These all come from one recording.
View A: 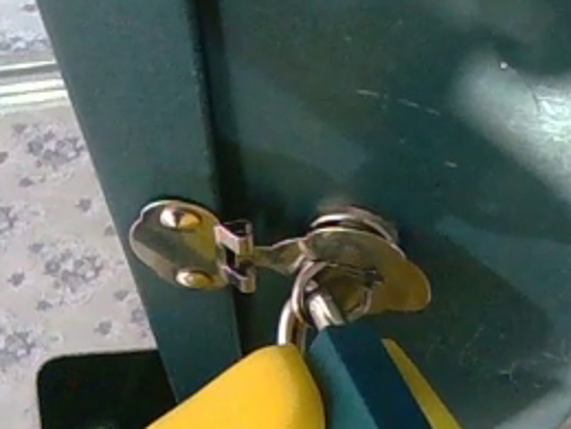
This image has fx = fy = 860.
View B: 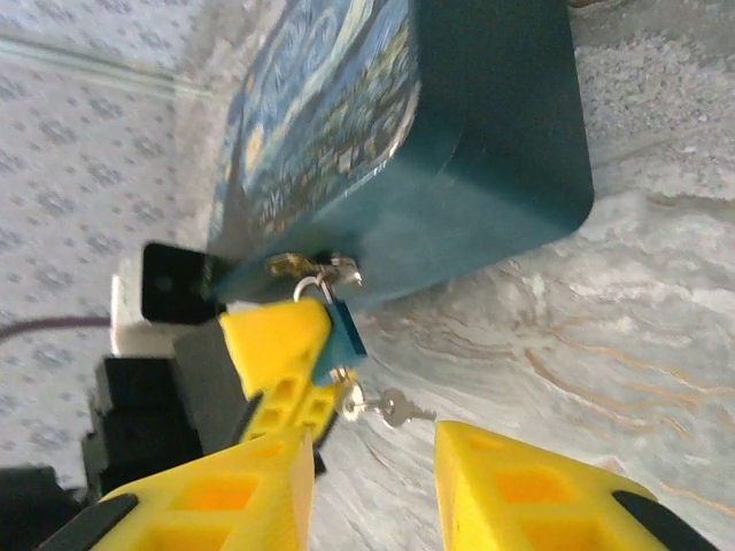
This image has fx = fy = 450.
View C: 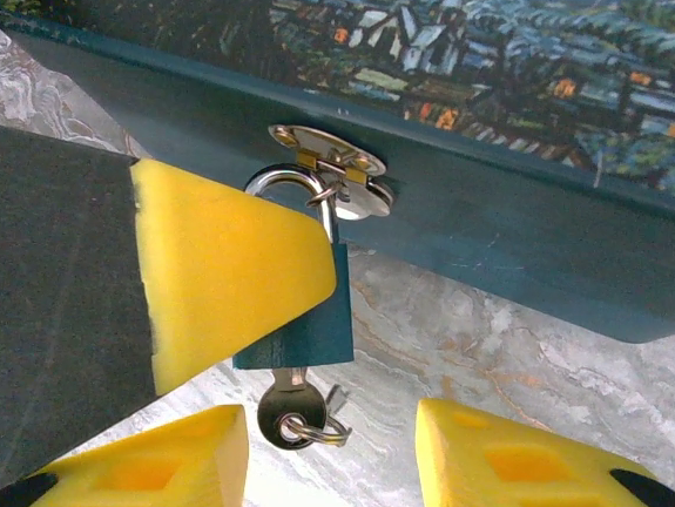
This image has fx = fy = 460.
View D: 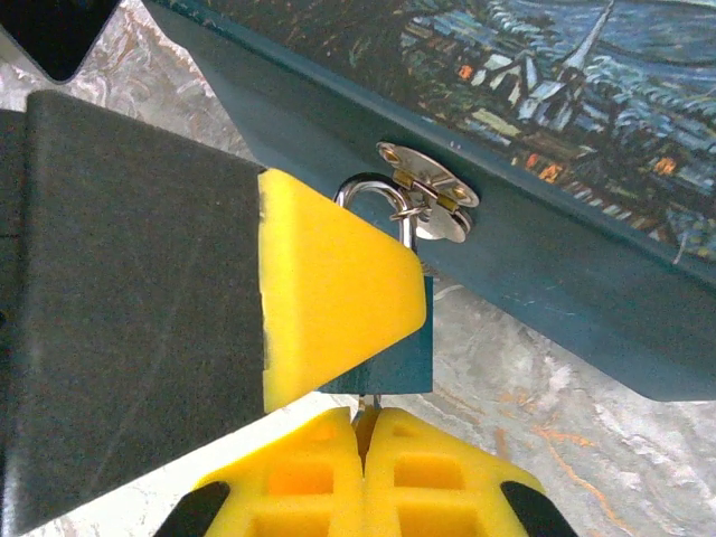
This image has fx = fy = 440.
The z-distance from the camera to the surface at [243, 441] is sixteen centimetres.
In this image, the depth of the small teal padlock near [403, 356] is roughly nine centimetres.
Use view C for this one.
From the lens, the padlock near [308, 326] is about nine centimetres away.
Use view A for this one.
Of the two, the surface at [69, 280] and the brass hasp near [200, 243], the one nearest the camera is the brass hasp near [200, 243].
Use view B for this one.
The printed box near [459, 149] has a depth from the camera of eleven centimetres.
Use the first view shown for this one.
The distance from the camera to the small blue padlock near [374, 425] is ten centimetres.
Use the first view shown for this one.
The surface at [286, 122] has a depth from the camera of ten centimetres.
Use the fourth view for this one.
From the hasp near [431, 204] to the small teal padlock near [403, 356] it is three centimetres.
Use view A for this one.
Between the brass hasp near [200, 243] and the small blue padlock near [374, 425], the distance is four centimetres.
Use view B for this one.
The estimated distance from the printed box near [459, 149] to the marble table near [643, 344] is ten centimetres.
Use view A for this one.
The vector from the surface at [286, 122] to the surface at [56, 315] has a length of seventy centimetres.
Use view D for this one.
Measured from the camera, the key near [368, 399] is nine centimetres away.
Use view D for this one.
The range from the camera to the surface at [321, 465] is seven centimetres.
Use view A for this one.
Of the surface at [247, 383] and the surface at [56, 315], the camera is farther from the surface at [56, 315].
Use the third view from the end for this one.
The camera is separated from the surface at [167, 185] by seventy-seven centimetres.
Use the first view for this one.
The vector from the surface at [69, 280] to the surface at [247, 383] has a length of seventy centimetres.
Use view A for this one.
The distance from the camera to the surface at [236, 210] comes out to twelve centimetres.
